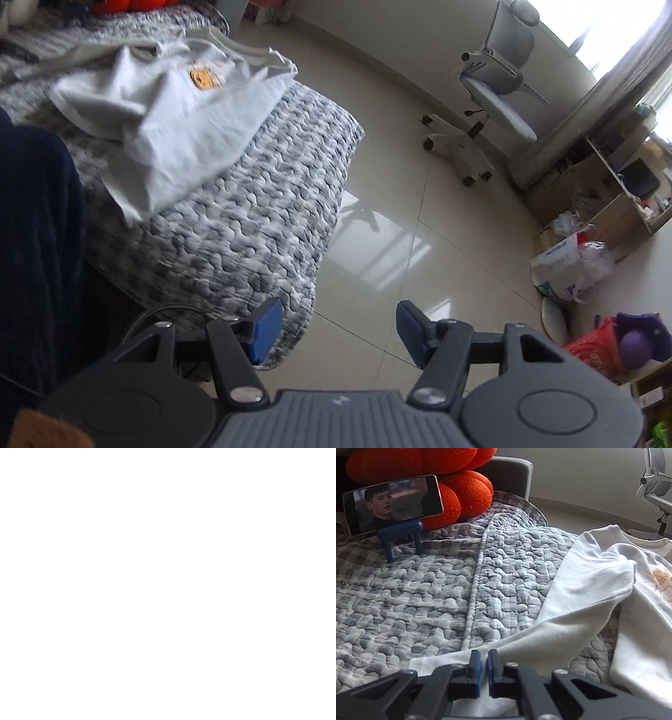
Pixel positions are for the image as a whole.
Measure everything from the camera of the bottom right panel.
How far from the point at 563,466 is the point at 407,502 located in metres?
1.988

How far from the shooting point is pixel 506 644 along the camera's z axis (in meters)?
0.175

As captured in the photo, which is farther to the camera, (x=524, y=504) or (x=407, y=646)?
(x=524, y=504)

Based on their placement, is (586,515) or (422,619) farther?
(586,515)

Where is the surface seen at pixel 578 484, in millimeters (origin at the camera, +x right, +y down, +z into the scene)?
(740, -977, 1967)

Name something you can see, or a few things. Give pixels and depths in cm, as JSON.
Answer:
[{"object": "long sleeve", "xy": [561, 628], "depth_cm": 18.1}, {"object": "grey quilted blanket", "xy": [395, 607], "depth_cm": 25.6}, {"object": "phone", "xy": [394, 503], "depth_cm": 32.5}, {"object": "white shirt", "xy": [667, 607], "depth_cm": 26.6}]

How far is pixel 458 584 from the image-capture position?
30.1 cm

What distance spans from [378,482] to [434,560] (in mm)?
233

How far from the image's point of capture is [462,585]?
299 mm

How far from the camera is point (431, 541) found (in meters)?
0.377

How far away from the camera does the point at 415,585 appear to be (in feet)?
0.968

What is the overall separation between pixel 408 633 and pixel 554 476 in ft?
7.038

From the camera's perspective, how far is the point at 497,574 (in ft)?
0.996

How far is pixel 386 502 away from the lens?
318 millimetres

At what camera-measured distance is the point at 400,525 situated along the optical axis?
1.069 ft

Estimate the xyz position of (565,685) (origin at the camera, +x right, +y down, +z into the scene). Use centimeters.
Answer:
(2.6, 4.0, 8.2)

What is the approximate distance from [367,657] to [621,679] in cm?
24.9

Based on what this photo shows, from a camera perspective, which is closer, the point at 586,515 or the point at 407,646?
the point at 407,646
